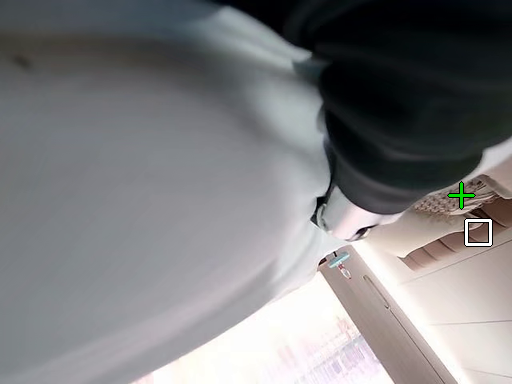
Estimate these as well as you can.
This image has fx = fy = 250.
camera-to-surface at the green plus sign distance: 979 mm.
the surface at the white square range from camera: 1098 mm.
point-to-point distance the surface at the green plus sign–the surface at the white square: 263 mm.
